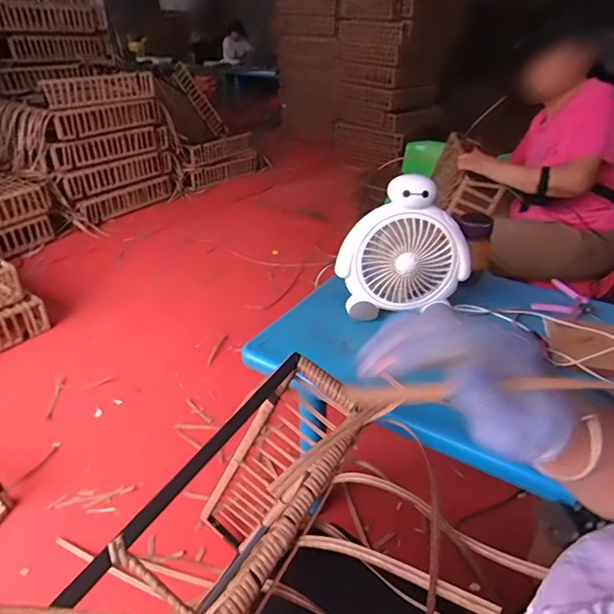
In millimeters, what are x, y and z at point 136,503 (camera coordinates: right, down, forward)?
(-431, 497, 1125)

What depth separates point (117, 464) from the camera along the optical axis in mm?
1216

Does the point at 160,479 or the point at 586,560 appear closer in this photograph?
the point at 586,560

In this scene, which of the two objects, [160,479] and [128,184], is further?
[128,184]

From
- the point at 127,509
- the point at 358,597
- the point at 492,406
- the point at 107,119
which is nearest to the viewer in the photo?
the point at 492,406

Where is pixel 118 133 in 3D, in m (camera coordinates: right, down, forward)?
(-1.074, -0.990, 2.539)

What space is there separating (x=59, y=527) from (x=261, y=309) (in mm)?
1031

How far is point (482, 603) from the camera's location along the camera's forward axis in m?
0.365

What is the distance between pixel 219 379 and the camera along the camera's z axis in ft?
4.881

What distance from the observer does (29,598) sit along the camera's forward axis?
92.8 centimetres

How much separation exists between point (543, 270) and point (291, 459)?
1120mm

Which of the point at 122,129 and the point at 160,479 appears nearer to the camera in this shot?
the point at 160,479

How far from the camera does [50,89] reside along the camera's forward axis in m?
2.216

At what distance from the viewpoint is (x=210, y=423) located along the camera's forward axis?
1335mm

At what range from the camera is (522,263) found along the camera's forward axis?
1.598 meters

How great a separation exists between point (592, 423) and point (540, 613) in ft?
0.444

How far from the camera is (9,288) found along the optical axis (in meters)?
1.599

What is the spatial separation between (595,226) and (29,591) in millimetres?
1747

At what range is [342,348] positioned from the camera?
2.892 feet

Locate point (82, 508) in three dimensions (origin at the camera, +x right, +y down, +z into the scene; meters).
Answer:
(-0.554, 0.496, 1.101)

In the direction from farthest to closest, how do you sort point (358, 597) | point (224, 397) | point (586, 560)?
point (224, 397) > point (358, 597) > point (586, 560)

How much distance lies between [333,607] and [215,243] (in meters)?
2.066

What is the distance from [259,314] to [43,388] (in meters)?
0.804
